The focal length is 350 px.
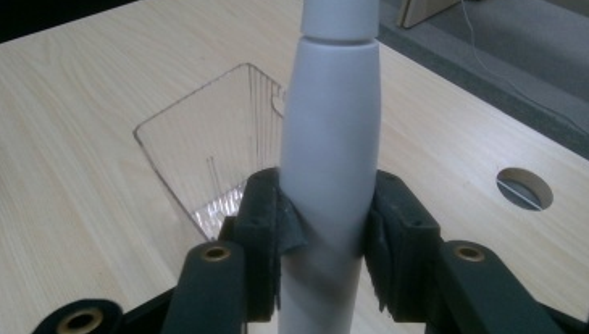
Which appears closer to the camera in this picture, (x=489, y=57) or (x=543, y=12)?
(x=489, y=57)

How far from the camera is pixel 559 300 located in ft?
0.86

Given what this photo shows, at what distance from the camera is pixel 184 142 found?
244 millimetres

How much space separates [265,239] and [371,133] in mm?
34

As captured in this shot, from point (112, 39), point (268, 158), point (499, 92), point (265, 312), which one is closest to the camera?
point (265, 312)

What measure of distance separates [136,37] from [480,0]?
1951 mm

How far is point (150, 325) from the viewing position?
63 mm

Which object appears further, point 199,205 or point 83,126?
point 83,126

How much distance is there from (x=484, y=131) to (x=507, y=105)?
1160mm

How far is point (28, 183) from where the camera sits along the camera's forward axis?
1.016ft

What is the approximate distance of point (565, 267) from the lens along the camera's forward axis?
0.28m

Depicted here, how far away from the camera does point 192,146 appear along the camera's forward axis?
251 mm

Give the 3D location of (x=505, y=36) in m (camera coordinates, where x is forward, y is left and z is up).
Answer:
(1.645, -0.981, 0.607)

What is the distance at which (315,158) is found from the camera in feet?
0.26

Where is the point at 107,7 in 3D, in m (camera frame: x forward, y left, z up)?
(0.582, 0.314, 0.267)

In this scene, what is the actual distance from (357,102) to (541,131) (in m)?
1.48

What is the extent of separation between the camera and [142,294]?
251 mm

